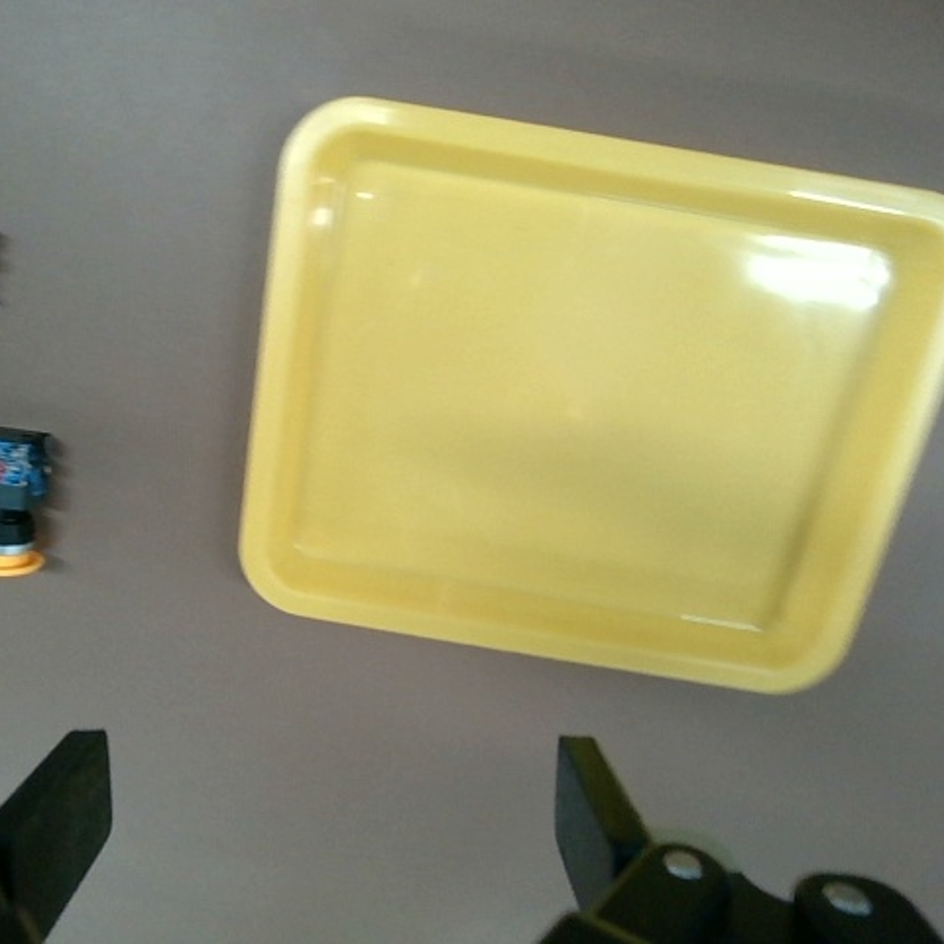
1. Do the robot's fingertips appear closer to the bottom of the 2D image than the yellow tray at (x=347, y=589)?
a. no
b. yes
b. yes
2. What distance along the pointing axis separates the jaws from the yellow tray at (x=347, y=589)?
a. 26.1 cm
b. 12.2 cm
a. 26.1 cm
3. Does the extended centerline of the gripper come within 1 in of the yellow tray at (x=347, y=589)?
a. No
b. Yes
a. No
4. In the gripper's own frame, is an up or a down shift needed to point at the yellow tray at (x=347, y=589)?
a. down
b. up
a. down
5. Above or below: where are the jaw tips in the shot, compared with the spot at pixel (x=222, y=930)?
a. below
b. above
b. above
